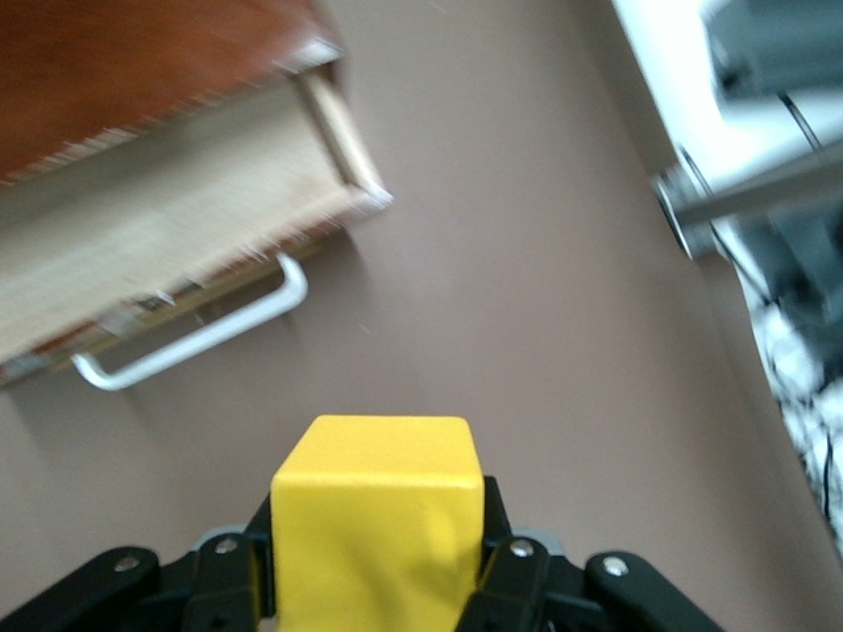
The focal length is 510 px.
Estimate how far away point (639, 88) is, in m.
0.587
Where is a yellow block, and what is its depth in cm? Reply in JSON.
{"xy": [378, 494], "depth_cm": 12.0}
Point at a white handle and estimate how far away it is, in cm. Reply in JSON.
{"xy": [282, 299], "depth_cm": 39.0}
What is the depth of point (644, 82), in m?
0.587
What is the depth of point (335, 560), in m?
0.120
